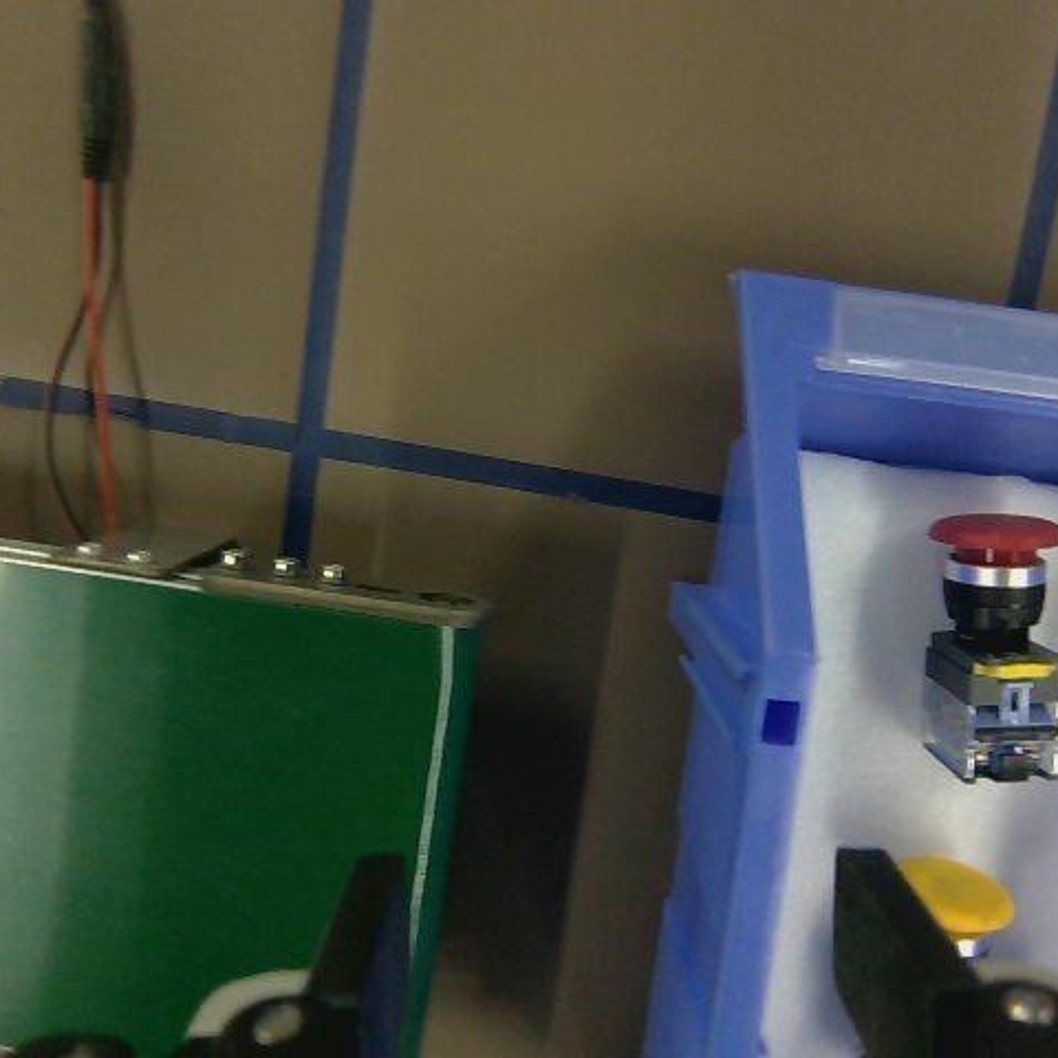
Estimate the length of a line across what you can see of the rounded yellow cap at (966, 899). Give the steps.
Actual span ≈ 3.1 cm
Endpoints: (936, 858), (990, 931)
Span in the image = √((990 - 936)² + (931 - 858)²) = 91 px
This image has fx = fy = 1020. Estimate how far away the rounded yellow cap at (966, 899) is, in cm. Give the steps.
Depth = focal length × actual span / span in the image = 1020 × 3.1 / 91 = 34.7 cm
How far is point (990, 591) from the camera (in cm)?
31.4
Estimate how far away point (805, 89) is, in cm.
33.2
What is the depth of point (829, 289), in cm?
30.2
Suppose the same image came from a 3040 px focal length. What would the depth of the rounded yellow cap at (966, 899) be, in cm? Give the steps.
Depth = focal length × actual span / span in the image = 3040 × 3.1 / 91 = 103.6 cm
